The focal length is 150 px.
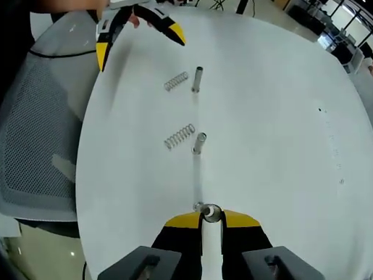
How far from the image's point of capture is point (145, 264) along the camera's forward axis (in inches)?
1.85

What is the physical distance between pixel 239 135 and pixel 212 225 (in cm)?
15.8

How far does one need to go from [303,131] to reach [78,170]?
1.533 feet

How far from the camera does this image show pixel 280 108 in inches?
11.46

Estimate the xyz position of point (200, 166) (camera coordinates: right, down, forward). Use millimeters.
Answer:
(21, 42, 234)

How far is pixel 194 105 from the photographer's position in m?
0.273

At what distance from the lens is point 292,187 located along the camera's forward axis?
0.749 ft

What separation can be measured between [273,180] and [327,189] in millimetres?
174

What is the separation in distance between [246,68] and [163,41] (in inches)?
8.96

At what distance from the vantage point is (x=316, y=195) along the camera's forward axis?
0.223 meters

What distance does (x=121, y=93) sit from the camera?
0.274 meters

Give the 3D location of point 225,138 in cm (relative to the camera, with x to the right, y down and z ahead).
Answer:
(6.5, -0.2, 25.4)

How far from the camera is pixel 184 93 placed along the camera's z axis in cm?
28.1

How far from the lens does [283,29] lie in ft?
1.599

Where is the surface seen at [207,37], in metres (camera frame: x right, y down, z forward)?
(0.049, -0.289, 0.363)

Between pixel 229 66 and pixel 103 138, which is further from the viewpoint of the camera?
pixel 229 66

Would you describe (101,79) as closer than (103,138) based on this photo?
No

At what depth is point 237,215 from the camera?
0.310ft

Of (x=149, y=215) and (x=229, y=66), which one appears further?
(x=229, y=66)

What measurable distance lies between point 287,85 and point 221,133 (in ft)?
0.831

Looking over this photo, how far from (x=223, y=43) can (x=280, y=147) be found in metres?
0.317
